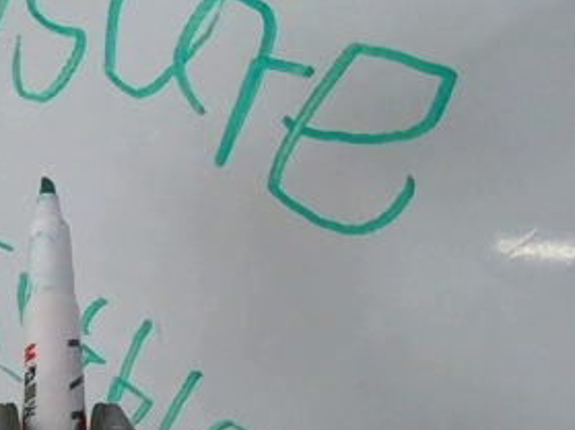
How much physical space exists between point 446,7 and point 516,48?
0.018 metres

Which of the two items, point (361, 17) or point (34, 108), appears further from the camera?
point (34, 108)

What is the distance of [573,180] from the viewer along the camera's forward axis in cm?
22.3

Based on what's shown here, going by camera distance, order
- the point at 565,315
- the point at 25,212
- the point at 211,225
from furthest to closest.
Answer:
the point at 25,212 → the point at 211,225 → the point at 565,315

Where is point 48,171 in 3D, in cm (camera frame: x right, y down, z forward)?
(-7.6, -1.4, 27.9)

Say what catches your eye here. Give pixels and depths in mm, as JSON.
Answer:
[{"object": "white marker", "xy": [50, 359], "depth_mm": 139}]

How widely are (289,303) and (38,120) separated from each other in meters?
0.095

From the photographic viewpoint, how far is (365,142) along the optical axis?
237 millimetres

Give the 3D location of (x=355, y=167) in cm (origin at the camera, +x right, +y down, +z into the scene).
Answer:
(1.6, -1.2, 24.1)

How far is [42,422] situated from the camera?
4.67 inches

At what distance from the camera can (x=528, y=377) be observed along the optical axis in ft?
0.823

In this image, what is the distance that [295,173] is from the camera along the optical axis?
0.812 ft

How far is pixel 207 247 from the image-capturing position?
0.885 ft

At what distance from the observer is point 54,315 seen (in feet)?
0.482

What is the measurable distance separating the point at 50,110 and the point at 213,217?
0.060 metres

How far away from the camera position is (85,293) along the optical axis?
0.298m

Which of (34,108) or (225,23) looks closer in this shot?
(225,23)

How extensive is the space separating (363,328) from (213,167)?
0.063m
